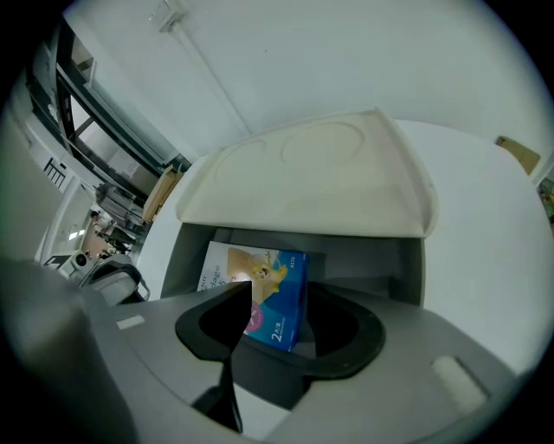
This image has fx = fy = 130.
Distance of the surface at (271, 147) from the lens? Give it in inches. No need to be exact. about 5 in
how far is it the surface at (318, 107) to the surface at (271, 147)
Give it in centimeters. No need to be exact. about 32 cm
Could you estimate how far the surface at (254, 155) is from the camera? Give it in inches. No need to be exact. about 6 in
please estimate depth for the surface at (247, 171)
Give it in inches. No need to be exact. about 5 in
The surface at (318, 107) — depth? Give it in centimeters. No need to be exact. about 30 cm
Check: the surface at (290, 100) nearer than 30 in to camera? yes
